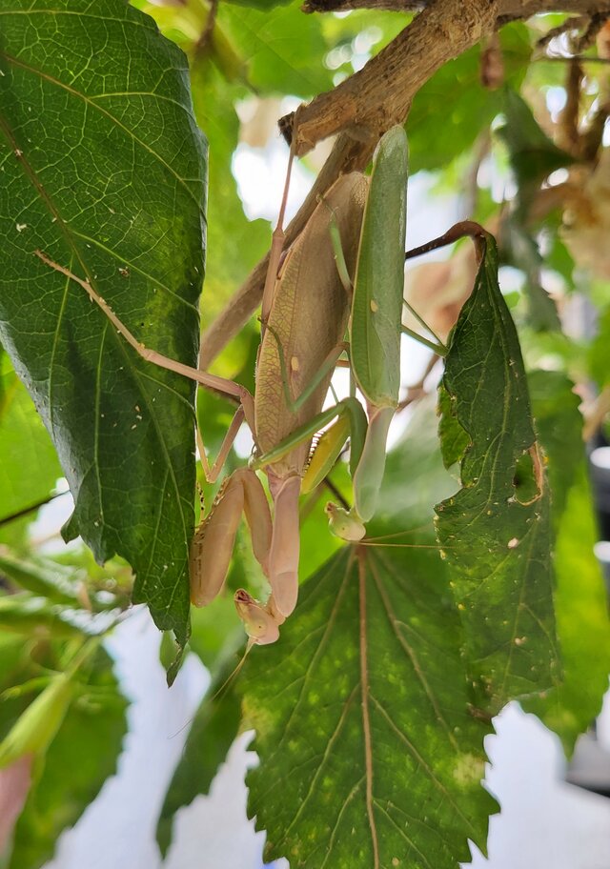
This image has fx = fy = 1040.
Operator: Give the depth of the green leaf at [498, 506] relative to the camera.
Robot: 15.5 centimeters.
